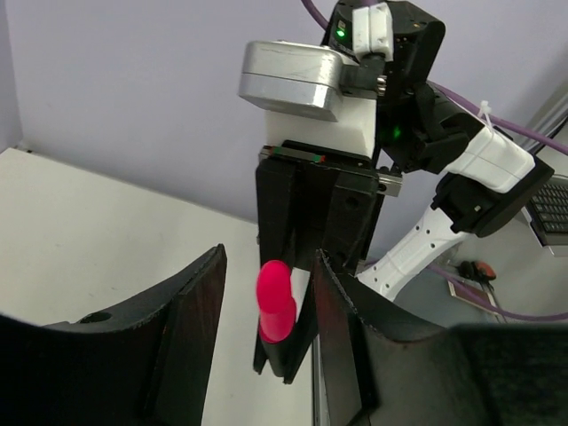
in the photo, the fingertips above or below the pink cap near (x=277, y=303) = Above.
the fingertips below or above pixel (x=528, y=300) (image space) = Above.
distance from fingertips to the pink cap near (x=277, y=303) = 2.2 centimetres.
